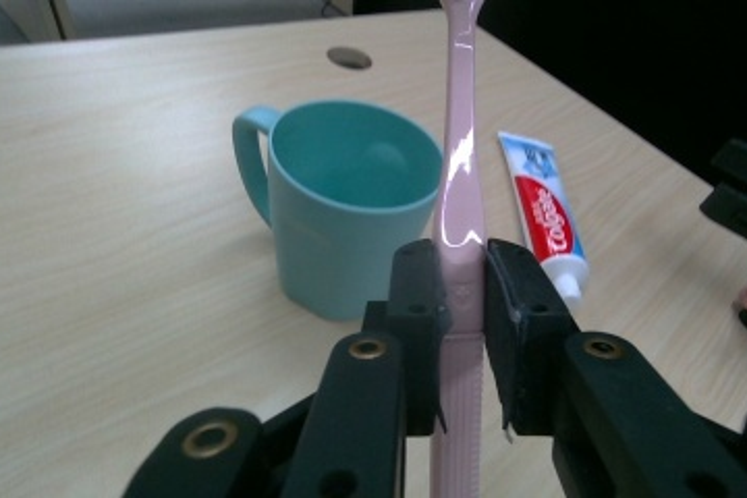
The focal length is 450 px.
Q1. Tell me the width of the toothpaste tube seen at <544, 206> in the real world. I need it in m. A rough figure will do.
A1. 0.04 m

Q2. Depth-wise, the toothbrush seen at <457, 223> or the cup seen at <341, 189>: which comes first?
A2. The toothbrush

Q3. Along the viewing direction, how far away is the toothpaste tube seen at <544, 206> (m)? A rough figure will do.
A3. 0.35 m

